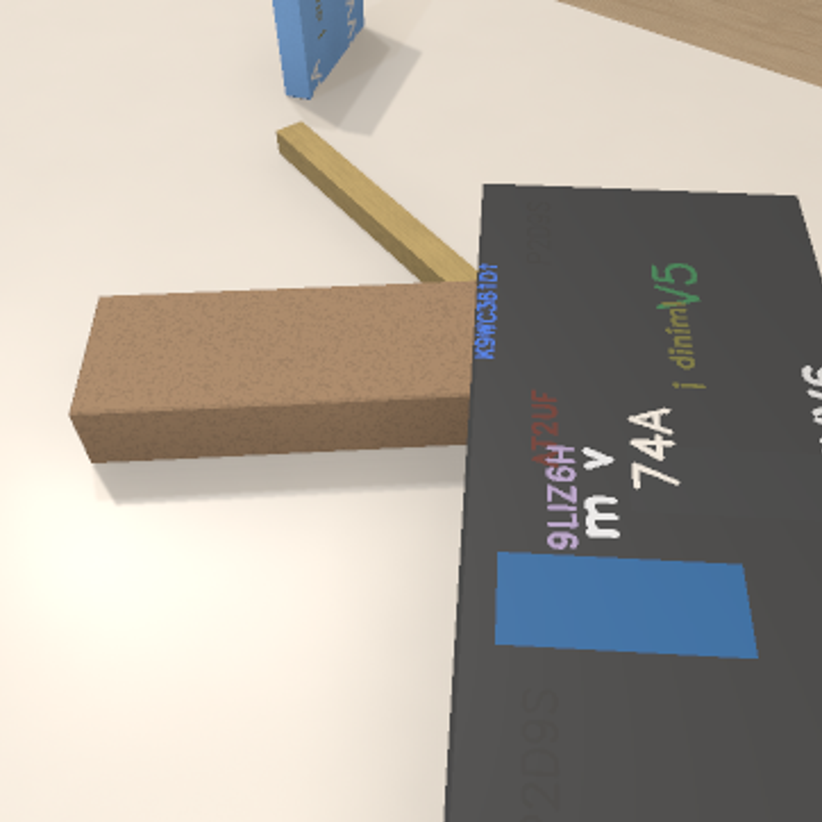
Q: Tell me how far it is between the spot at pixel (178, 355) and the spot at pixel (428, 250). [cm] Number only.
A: 10.2
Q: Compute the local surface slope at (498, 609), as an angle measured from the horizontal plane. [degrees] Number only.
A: 0
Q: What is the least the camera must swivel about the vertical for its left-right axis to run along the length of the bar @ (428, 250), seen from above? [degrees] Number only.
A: 55
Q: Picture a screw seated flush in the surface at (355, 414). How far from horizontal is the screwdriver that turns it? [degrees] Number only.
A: 0
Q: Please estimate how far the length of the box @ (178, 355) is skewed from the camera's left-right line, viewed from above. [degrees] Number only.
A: 2
